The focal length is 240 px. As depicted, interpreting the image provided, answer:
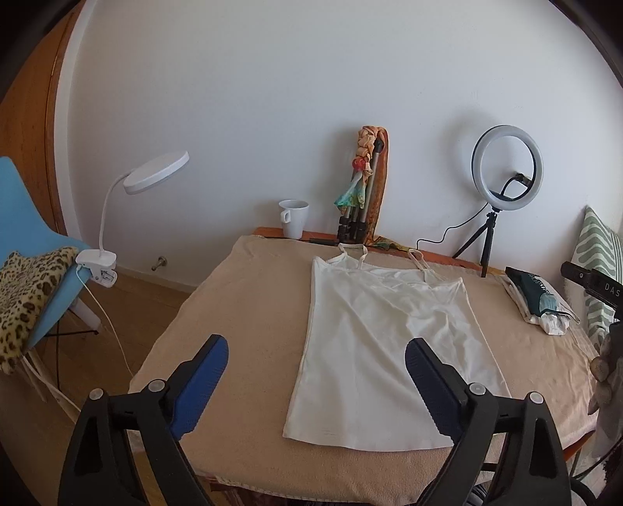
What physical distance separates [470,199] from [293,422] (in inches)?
28.67

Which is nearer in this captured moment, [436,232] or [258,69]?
[258,69]

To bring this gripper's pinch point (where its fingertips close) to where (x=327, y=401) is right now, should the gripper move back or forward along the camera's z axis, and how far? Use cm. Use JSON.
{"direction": "forward", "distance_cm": 13.4}

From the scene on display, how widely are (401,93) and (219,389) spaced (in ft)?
2.454

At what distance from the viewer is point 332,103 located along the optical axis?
0.521 m

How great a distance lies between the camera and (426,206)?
2.074ft

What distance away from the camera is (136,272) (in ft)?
3.086

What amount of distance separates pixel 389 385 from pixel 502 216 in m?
0.688

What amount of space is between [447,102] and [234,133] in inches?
24.34

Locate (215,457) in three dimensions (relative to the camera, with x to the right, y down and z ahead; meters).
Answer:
(-0.110, 0.209, 0.186)

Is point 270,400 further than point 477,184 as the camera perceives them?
No

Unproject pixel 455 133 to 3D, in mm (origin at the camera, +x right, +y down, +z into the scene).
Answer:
(395, -381, 502)

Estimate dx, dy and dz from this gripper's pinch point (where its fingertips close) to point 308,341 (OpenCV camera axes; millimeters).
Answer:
(-8, 73, 214)

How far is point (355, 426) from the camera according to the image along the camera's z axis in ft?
0.783

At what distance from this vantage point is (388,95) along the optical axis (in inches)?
19.14

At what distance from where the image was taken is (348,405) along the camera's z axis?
0.862ft

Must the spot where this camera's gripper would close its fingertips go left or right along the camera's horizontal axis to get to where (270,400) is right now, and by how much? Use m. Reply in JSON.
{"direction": "left", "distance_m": 0.055}

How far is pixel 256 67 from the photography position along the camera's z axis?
476 millimetres

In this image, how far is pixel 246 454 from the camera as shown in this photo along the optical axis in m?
0.199

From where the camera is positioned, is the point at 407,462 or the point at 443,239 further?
the point at 443,239

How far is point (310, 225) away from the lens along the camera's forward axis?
2.361 feet

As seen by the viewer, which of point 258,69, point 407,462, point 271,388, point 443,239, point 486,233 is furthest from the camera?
point 443,239

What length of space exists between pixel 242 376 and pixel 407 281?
39.7 centimetres

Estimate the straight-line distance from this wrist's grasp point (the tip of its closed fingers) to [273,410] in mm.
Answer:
192

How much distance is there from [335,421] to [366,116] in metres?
0.661

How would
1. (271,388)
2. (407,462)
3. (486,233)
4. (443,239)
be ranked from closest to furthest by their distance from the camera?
(407,462) < (271,388) < (486,233) < (443,239)

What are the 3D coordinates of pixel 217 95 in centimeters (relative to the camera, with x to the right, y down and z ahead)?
(-28.7, -51.7, 52.7)
